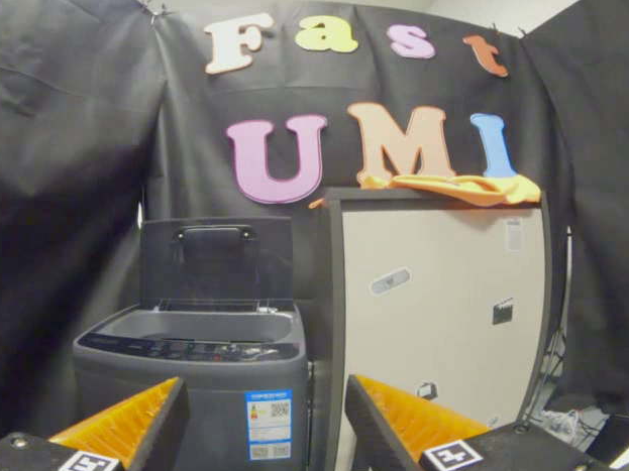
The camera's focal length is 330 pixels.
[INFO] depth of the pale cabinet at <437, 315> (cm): 42
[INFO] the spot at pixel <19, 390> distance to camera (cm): 39
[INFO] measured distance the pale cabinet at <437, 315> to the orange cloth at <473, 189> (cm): 20
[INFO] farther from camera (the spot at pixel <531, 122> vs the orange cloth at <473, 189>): spot at pixel <531, 122>
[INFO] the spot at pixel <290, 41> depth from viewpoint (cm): 98
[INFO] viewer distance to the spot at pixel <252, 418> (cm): 39
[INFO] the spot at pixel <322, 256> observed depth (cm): 46
